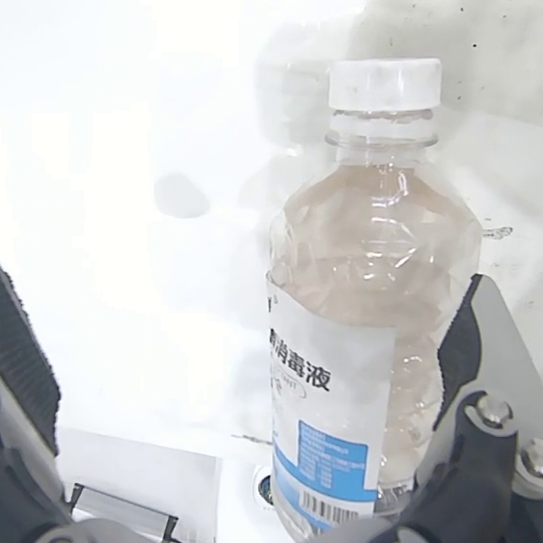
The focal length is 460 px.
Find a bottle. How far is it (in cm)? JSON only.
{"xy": [375, 250], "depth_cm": 12.0}
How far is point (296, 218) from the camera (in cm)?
13.4
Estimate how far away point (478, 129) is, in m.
0.155
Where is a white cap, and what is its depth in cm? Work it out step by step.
Position in the image: (410, 83)
Edge pixels: (329, 85), (440, 85)
Size in pixels = 440 - 329 = 111 px
True size ≈ 2.8 cm
Distance from the camera = focal length · true size / size in pixels = 460 · 2.8 / 111 = 11.6 cm
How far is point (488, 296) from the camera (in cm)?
11.7
